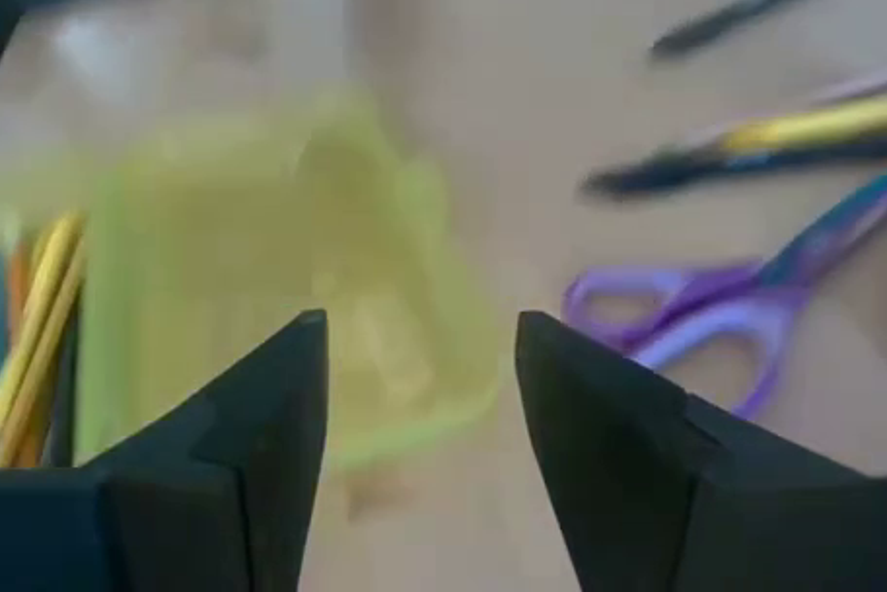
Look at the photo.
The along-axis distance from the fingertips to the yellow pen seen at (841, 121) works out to 18.6 centimetres.
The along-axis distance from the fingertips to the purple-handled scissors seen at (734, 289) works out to 11.6 centimetres.
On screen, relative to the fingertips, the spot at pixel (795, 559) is lower.
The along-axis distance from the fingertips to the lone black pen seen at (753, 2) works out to 30.6 centimetres.
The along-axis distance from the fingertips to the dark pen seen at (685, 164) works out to 18.6 centimetres.
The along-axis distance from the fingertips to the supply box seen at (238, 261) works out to 18.5 centimetres.
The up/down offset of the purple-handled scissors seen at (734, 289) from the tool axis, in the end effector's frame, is 4.3 centimetres down.
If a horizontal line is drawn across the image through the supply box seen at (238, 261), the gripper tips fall below it.
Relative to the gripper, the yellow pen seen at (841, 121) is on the right.
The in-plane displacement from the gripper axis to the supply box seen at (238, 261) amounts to 7.6 centimetres left and 6.0 centimetres down.
